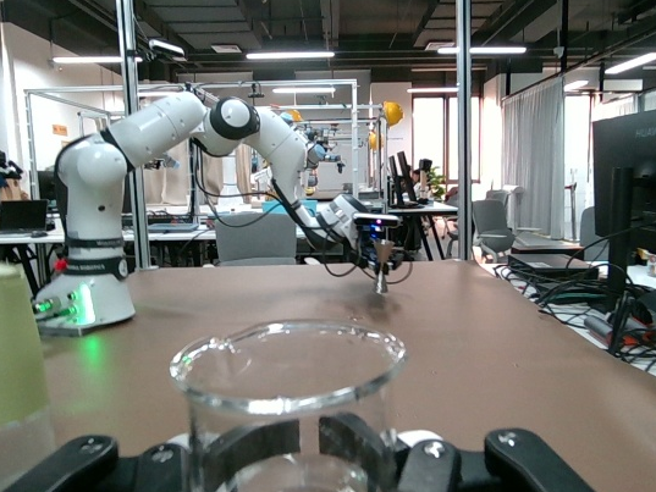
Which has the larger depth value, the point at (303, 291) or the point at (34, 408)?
the point at (303, 291)
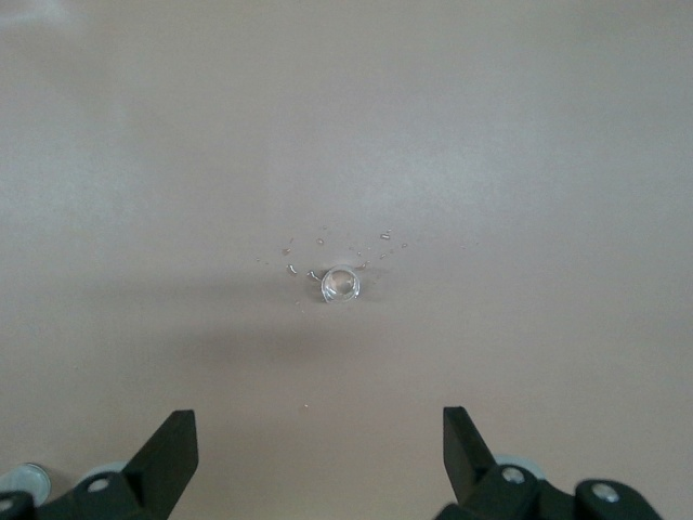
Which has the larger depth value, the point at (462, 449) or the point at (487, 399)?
the point at (487, 399)
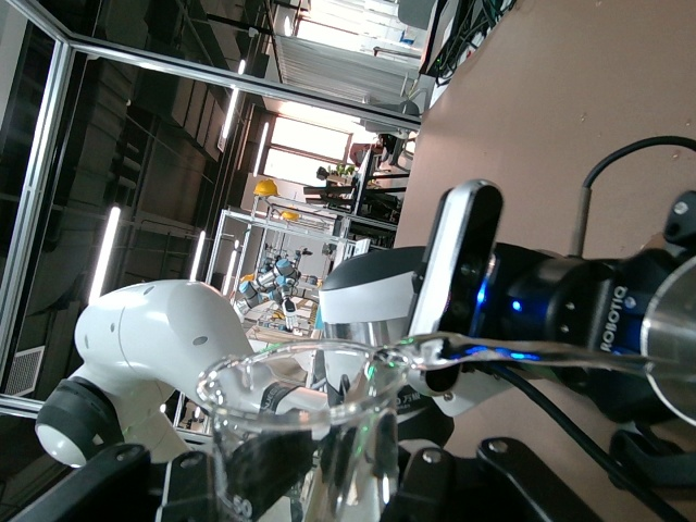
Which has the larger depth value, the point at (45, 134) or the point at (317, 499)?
the point at (45, 134)
